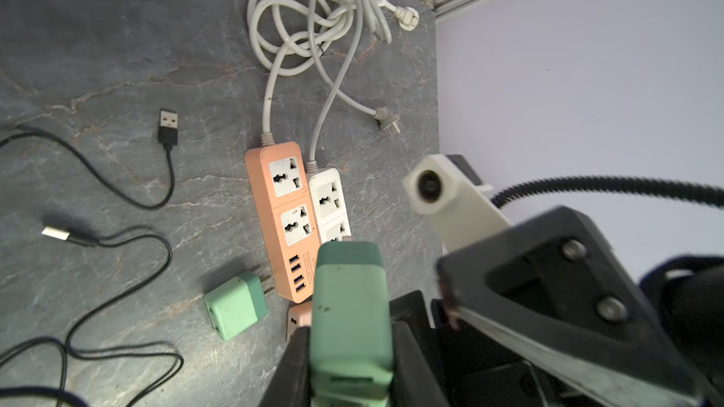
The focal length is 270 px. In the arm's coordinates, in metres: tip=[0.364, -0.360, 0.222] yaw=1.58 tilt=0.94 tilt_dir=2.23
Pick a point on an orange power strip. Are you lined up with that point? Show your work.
Orange power strip: at (284, 217)
Spot straight below the gripper: (170, 259)
Gap right in the image: about 0.092 m
Gap up in the image: about 0.030 m
Image right, in the arm's axes = (cos(yaw), sin(yaw)) = (cos(1.58), sin(1.58)) = (-0.009, 1.000)
Image up, in the arm's axes = (-sin(yaw), cos(yaw)) = (-1.000, -0.009)
Move = gap right * image right + gap up * image up = 0.092 * (-0.009, 1.000) + 0.030 * (-1.000, -0.009) = (-0.031, 0.092) m
New position = tip + move = (0.364, -0.360) + (-0.031, 0.092) = (0.333, -0.268) m
Distance to move = sqrt((-0.031)^2 + 0.092^2) = 0.097 m
Lined up (within 0.02 m)? 0.097 >= 0.02, so no
